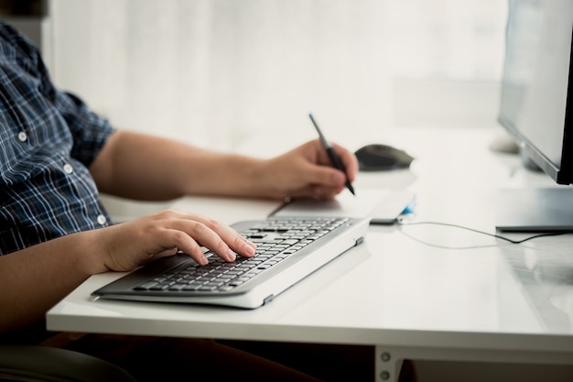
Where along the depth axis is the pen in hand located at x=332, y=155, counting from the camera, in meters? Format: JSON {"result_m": 1.98}
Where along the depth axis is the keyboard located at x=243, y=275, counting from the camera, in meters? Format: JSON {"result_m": 1.55}
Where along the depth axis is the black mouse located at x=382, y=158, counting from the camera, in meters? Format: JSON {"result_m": 2.22}
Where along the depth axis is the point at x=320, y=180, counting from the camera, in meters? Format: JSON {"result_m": 1.96}
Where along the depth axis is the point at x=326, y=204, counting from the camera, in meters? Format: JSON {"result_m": 1.97}
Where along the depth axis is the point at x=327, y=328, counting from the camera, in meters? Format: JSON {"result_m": 1.47}
